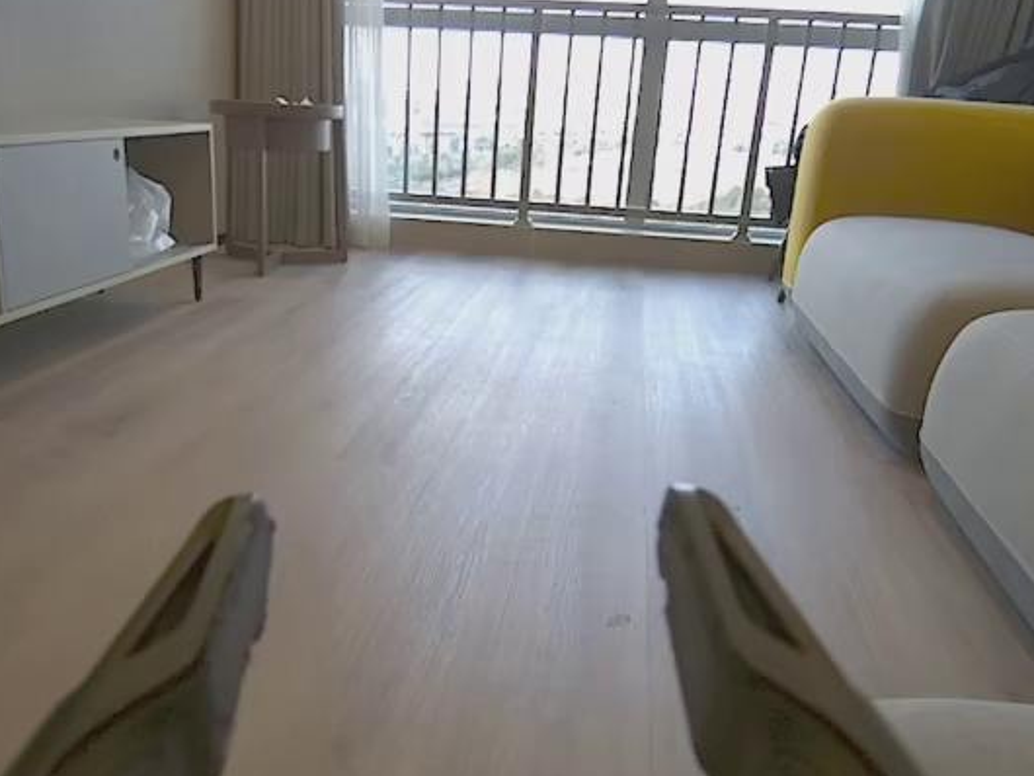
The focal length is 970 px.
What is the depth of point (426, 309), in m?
2.767
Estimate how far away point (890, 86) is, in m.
3.410
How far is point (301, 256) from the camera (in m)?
3.371
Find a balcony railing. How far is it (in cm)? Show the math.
Location: (582, 108)
Edge pixels: (633, 224), (642, 6)
Size in the image = √((642 − 633)² + (224 − 6)²) = 218 px
Physical size ≈ 80.7 cm
Depth = focal length × physical size ÷ size in the image = 970 × 80.7 ÷ 218 = 359.1 cm
